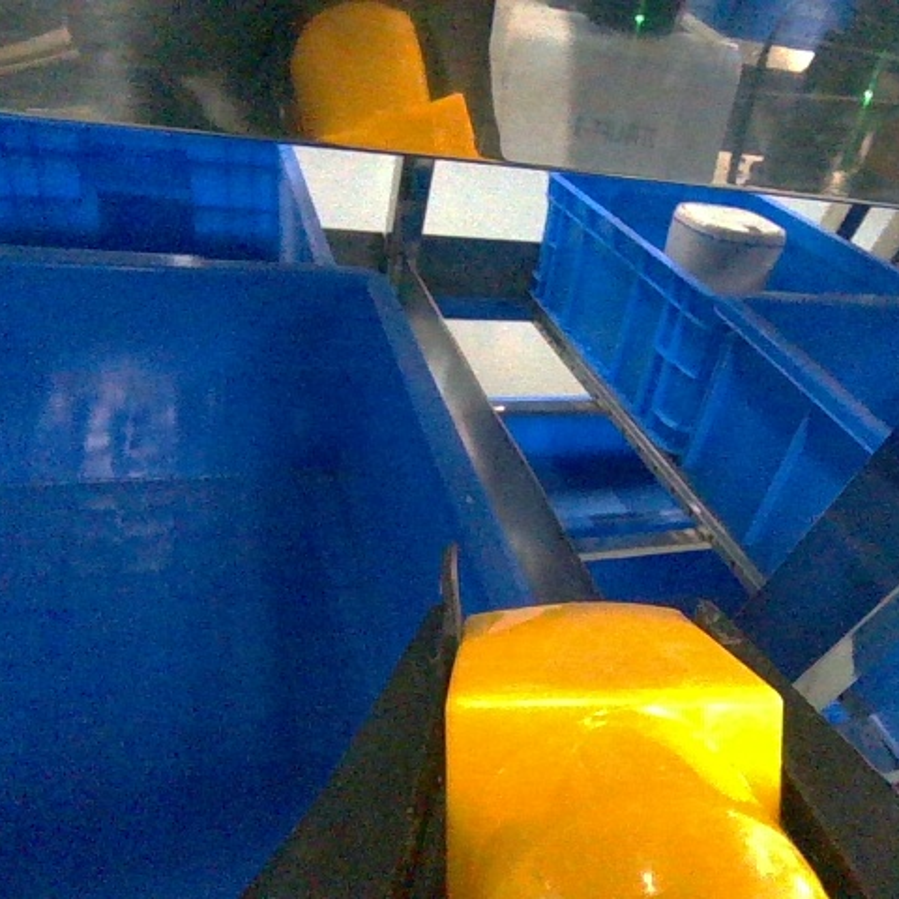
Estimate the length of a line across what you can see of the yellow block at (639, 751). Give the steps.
True size: about 3.1 cm
Edge pixels: (446, 751), (781, 751)
Size in the image = 781 - 446 = 335 px
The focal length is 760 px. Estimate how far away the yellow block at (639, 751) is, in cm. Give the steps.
Depth = focal length * true size / size in the image = 760 * 3.1 / 335 = 7.0 cm
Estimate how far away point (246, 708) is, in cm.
42.4
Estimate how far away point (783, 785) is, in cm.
6.9
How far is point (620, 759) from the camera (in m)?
0.068
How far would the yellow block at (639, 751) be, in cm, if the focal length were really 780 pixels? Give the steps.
Depth = focal length * true size / size in the image = 780 * 3.1 / 335 = 7.2 cm
